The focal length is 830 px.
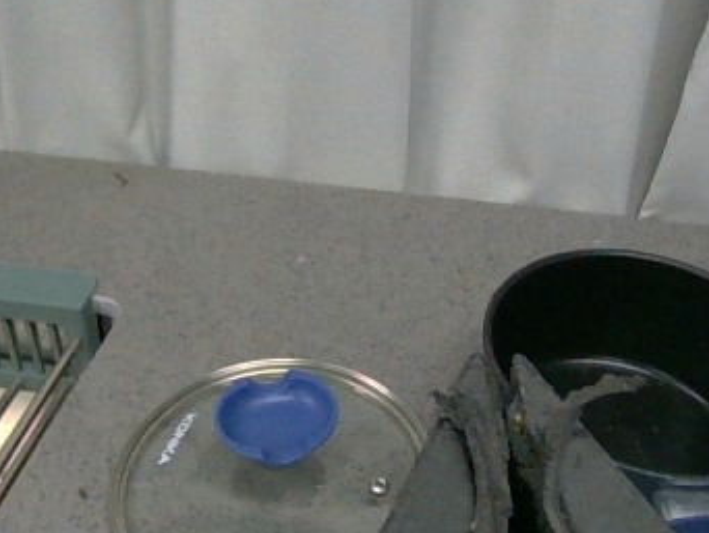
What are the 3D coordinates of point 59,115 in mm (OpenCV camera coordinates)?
(-250, -129, 713)

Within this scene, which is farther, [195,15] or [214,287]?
[195,15]

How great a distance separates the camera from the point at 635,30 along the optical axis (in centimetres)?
57.8

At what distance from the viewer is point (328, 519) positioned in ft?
1.42

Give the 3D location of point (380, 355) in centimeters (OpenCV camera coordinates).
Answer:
(1.7, 5.7, 54.1)

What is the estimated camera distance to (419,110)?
2.190ft

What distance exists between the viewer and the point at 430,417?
496 millimetres

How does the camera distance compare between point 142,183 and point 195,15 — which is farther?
point 142,183

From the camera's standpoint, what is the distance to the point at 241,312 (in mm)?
574

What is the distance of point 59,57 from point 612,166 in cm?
45.6

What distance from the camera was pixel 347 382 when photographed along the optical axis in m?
0.51

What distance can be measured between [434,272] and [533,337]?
129 millimetres

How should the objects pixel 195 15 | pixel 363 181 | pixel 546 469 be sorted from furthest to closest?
pixel 363 181 → pixel 195 15 → pixel 546 469

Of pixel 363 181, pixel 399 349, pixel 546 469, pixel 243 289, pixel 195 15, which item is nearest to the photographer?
pixel 546 469

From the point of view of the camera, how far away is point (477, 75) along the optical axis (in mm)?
639

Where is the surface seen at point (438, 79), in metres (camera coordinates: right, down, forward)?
(0.067, -0.148, 0.648)

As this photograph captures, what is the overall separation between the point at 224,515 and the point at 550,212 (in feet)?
1.25

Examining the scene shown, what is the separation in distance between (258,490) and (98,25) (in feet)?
1.32

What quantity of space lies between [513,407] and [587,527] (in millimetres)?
18

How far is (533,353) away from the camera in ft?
1.67

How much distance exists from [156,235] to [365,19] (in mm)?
229

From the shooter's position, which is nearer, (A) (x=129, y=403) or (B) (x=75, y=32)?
(A) (x=129, y=403)

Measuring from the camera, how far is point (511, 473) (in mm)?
85
